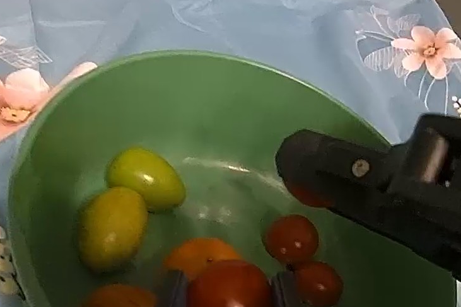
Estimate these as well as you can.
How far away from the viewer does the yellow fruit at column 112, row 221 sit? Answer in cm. About 17.3 cm from the camera.
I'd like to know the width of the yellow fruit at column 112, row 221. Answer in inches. 1.2 in, roughly.
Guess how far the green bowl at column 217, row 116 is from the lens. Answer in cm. Around 23.5 cm.
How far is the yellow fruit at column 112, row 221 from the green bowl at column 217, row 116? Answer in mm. Roughly 97 mm in a straight line.
